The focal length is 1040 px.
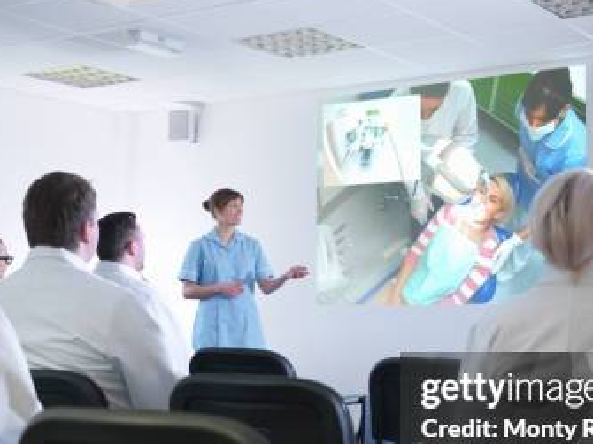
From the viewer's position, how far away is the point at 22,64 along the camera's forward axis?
7.21 m

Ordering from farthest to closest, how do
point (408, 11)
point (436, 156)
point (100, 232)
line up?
point (436, 156) > point (408, 11) > point (100, 232)

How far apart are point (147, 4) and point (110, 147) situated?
329 cm

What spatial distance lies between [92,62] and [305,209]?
1901 mm

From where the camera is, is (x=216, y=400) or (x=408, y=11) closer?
(x=216, y=400)

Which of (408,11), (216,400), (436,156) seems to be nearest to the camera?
(216,400)

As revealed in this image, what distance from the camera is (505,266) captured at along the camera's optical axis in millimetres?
6845

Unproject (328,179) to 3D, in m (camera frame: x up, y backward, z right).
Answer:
(0.31, -7.75, 0.24)

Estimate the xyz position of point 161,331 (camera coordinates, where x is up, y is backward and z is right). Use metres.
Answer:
(-0.29, -2.72, -0.35)

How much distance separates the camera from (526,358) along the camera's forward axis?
2.16 m

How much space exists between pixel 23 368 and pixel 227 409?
1.91 ft

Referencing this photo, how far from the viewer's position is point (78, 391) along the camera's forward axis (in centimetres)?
244

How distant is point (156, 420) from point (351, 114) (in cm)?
643

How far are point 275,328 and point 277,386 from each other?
18.7 feet

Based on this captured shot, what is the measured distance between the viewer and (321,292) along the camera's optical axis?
7756mm

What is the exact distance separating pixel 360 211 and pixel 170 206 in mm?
1862

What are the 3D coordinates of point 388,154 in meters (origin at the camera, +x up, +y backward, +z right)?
(0.48, -7.41, 0.65)

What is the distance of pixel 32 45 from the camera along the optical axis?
21.8 feet

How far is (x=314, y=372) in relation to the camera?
25.4ft

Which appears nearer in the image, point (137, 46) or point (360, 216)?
point (137, 46)

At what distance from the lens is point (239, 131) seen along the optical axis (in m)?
8.33

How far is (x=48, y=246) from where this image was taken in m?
2.89

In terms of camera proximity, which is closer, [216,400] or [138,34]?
[216,400]
